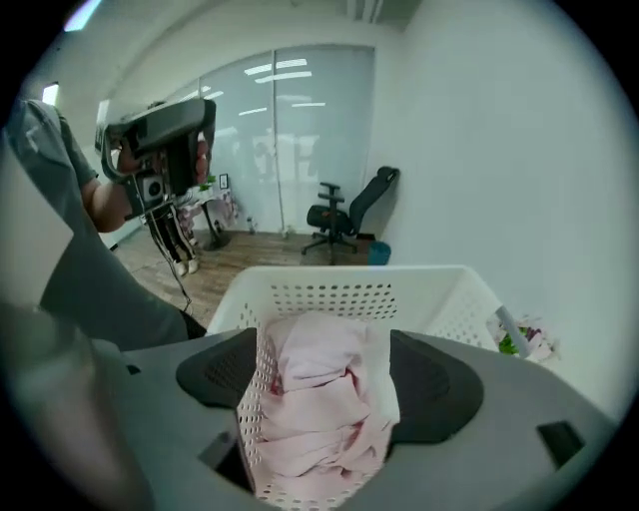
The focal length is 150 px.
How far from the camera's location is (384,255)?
1489 mm

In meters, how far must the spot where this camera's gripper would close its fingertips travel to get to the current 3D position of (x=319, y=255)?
1.776

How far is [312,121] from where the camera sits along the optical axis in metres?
1.361

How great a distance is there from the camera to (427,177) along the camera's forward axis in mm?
779

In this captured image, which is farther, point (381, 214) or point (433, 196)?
point (381, 214)

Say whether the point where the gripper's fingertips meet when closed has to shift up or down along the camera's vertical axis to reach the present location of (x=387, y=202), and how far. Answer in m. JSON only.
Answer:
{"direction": "up", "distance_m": 0.673}

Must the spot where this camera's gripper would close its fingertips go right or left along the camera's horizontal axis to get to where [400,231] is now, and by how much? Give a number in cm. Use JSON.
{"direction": "right", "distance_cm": 72.6}

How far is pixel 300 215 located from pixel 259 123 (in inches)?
50.89

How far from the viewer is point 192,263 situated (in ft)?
5.161

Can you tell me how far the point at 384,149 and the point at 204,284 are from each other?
254.2cm

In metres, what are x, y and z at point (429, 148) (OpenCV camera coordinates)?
(0.684, -0.676, 0.707)

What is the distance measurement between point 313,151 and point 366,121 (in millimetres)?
703

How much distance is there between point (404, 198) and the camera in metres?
1.158

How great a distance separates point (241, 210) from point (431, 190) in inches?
90.80

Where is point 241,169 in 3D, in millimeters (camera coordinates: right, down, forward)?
(-1056, -1148, 1708)

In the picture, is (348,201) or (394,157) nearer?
(394,157)

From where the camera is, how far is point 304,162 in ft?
5.420

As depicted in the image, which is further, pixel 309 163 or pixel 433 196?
pixel 309 163

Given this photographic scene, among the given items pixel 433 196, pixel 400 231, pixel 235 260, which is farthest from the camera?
pixel 235 260

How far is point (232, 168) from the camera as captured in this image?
1.695 metres

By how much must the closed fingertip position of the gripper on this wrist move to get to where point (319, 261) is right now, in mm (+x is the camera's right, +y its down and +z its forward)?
(-3, 24, 1704)

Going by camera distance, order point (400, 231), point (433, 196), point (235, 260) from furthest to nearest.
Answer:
1. point (235, 260)
2. point (400, 231)
3. point (433, 196)

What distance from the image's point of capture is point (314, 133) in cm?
144.4

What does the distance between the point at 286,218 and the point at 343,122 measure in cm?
142.9

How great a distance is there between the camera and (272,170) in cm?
171.5

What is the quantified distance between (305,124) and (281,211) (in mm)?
1152

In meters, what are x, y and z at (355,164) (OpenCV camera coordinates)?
(0.420, -1.097, 1.625)
